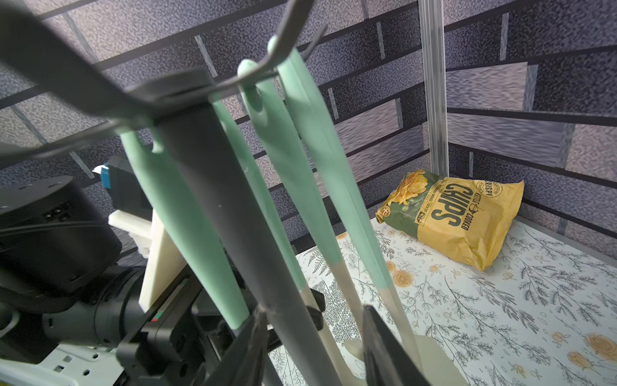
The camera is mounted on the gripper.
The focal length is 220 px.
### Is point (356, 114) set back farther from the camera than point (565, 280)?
Yes.

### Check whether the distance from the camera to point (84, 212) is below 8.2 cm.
No.

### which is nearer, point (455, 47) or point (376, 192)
Point (455, 47).

